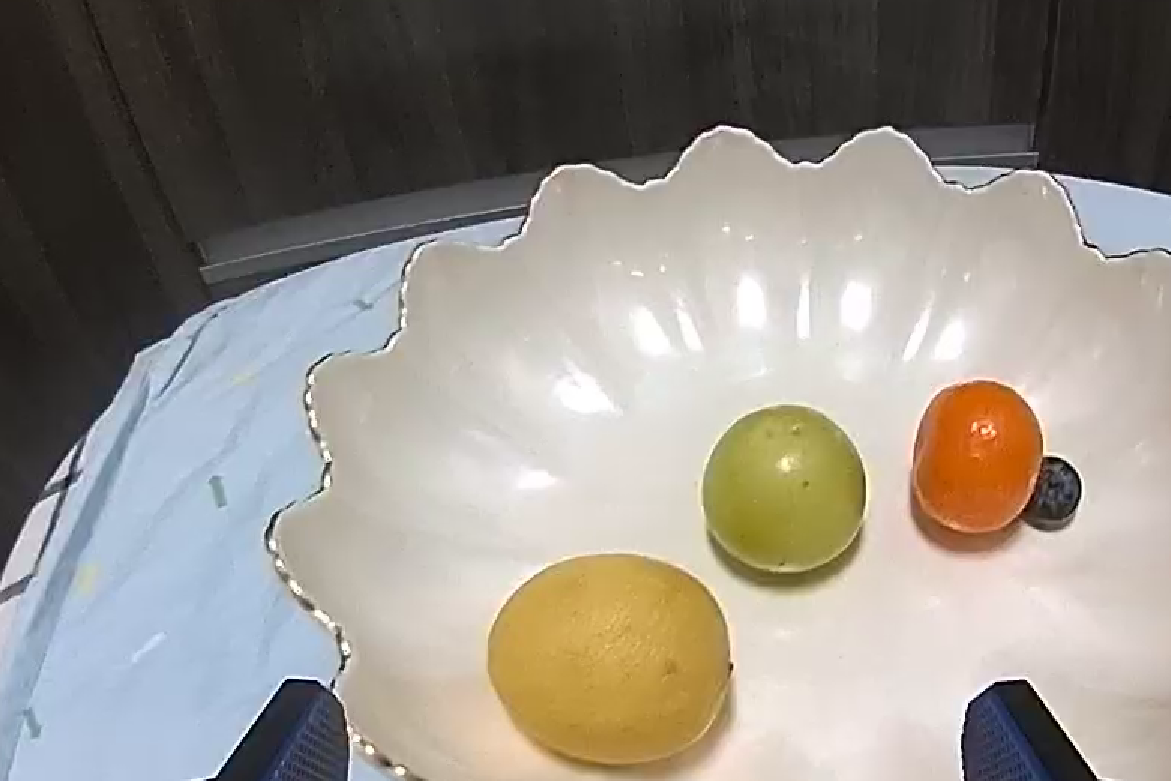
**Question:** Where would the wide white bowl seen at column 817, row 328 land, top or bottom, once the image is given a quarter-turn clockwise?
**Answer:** Bottom

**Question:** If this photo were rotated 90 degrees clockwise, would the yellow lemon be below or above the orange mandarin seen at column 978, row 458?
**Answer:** Above

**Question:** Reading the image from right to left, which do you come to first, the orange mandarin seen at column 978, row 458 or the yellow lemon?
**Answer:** The orange mandarin

